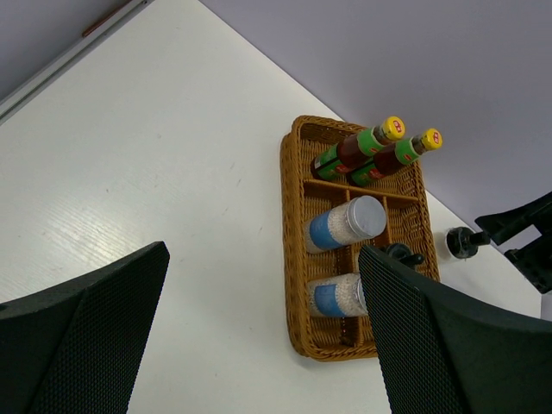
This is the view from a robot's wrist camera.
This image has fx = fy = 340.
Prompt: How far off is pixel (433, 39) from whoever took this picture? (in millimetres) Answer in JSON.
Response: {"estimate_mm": 515}

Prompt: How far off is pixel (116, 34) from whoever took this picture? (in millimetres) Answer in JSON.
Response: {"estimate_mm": 537}

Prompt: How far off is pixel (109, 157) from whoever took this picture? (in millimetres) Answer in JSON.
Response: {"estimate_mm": 479}

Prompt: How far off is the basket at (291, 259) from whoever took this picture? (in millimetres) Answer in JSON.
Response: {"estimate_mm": 528}

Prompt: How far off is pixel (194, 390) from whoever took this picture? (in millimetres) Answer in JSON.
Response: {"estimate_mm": 442}

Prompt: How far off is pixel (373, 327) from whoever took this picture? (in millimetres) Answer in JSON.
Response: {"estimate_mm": 127}

